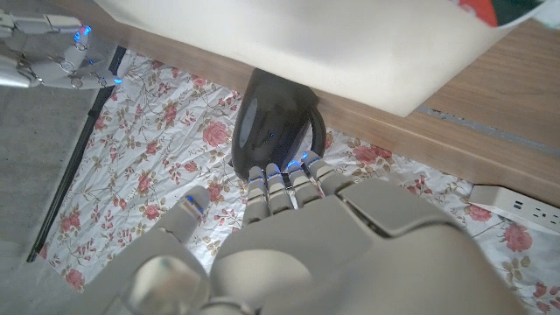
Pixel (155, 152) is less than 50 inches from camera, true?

Yes

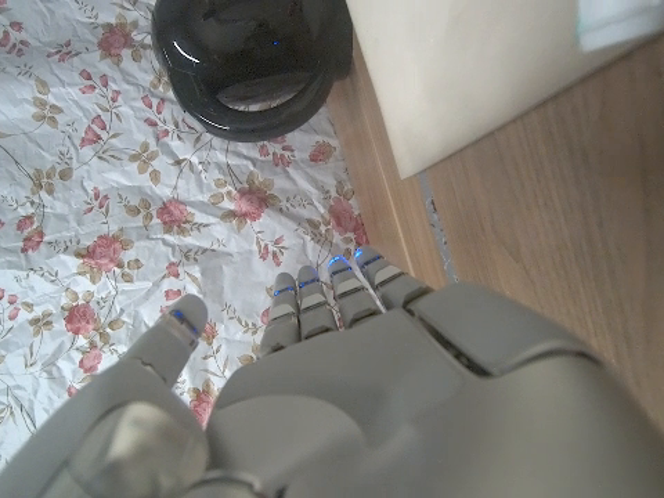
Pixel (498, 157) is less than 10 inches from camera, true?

Yes

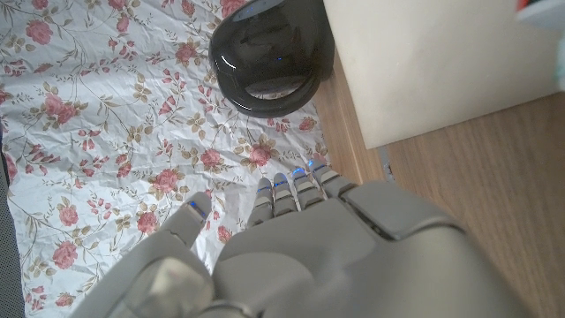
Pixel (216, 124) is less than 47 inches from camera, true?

Yes

